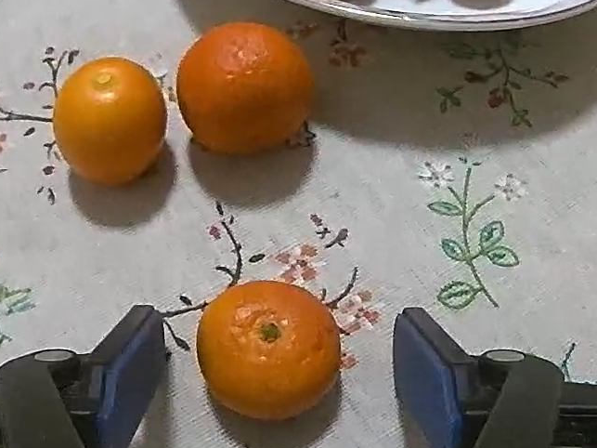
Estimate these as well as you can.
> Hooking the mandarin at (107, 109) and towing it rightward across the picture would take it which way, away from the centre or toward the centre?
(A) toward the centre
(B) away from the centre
(A)
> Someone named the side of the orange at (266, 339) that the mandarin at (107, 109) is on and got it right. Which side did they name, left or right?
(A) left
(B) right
(A)
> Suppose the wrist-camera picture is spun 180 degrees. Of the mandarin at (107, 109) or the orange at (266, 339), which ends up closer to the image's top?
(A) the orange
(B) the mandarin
(A)
